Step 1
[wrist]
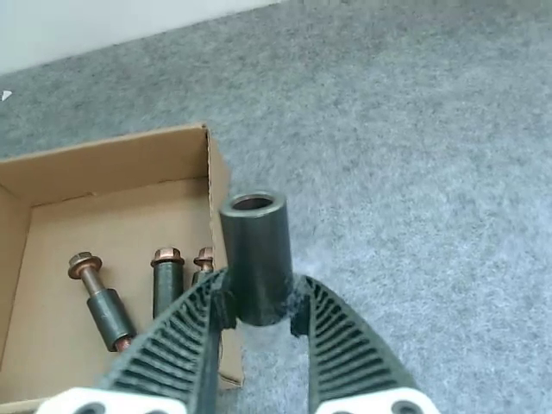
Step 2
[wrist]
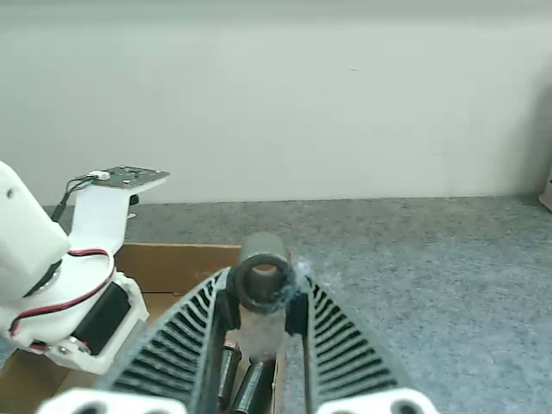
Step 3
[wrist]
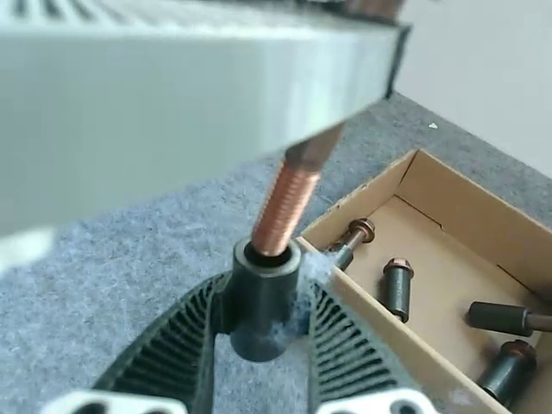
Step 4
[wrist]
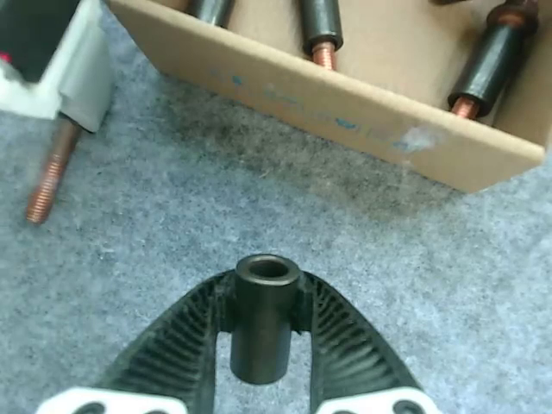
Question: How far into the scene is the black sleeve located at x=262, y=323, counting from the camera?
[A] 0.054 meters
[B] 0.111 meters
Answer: B

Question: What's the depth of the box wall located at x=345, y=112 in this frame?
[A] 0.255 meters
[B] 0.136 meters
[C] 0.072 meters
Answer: B

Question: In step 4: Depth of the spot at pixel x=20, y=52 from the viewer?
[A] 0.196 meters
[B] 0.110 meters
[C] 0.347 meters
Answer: B

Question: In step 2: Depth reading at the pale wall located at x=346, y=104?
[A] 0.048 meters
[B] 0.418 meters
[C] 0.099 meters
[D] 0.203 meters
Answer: B

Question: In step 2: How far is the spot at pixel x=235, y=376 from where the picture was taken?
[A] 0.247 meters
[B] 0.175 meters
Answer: A

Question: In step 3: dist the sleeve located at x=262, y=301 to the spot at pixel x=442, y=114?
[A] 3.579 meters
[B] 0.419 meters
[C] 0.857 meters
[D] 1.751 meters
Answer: B

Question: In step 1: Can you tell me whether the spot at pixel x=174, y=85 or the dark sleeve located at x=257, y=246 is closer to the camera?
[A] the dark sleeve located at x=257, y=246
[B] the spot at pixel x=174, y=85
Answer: A

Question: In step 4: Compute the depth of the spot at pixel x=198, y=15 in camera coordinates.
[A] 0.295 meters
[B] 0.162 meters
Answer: B

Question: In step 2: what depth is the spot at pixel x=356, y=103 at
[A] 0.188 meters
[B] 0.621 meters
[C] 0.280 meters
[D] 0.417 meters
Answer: D

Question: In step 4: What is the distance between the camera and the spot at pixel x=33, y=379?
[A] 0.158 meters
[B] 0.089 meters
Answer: A

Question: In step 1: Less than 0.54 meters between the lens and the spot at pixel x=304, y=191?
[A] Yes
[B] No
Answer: A

